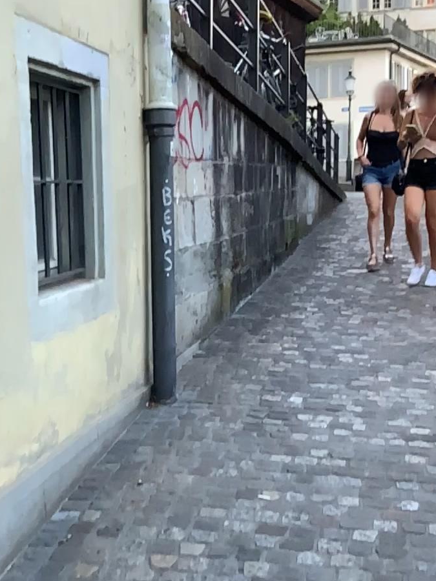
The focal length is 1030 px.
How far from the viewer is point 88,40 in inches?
158

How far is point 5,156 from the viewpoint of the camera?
3199 millimetres

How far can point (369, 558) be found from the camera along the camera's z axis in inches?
125

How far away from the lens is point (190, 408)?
478 centimetres

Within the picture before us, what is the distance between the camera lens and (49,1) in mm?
3583

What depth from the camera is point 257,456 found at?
4.11 m

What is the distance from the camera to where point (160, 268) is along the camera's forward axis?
491 cm

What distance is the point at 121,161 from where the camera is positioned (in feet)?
14.7

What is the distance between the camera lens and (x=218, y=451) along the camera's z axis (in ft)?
13.7
